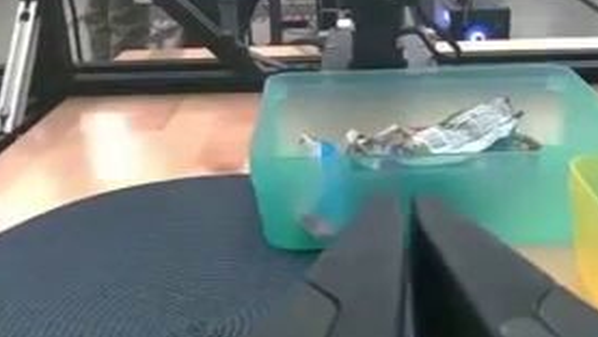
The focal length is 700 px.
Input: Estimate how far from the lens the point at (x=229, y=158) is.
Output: 60.9 cm.
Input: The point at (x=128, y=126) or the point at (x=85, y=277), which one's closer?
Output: The point at (x=85, y=277).
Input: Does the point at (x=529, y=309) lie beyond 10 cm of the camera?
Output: No.
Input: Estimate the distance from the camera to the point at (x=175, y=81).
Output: 78.1 cm.
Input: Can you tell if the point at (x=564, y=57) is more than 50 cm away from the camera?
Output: Yes.
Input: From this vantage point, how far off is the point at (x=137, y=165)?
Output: 60.7 cm.
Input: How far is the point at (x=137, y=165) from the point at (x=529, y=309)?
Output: 56.2 cm.
